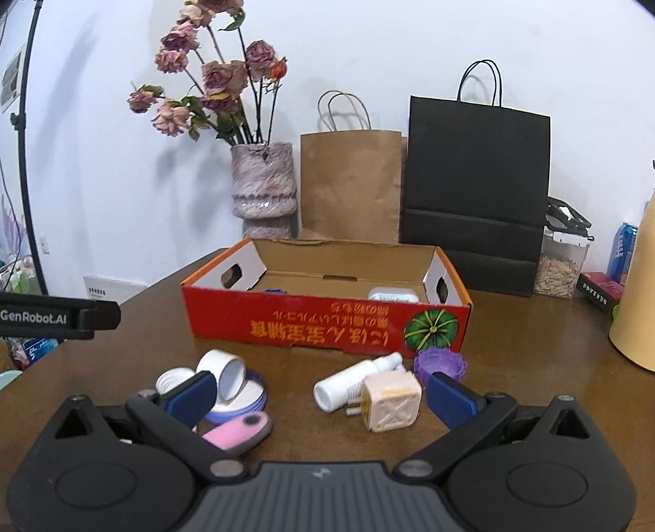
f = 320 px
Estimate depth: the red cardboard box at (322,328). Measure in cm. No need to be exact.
approximately 34 centimeters
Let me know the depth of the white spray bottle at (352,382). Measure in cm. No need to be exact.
approximately 27 centimeters
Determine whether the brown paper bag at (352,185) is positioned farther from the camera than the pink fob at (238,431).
yes
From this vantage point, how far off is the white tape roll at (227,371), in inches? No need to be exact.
approximately 10 inches
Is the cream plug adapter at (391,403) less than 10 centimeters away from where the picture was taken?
no
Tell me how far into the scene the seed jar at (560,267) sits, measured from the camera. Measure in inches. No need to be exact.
approximately 19 inches
